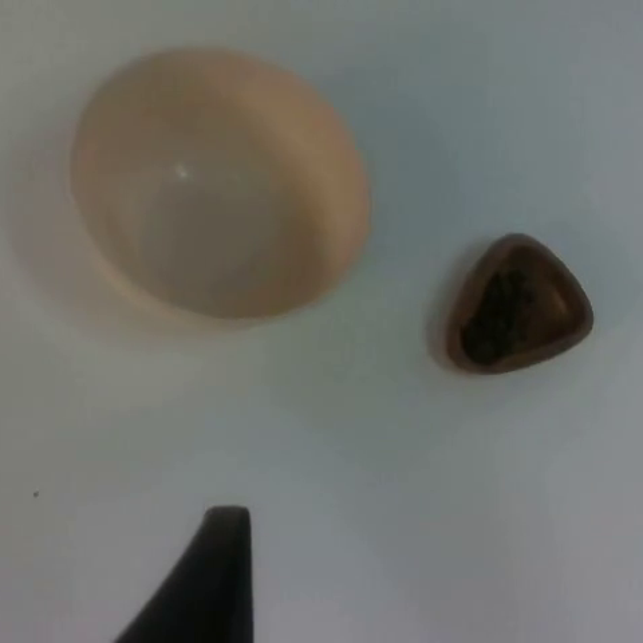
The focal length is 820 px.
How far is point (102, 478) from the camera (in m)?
0.392
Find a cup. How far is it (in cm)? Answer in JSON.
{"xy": [517, 303], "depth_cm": 47.7}
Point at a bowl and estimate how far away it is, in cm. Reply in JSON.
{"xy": [220, 182], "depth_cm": 46.8}
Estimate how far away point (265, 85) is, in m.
0.434
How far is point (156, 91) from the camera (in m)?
0.426
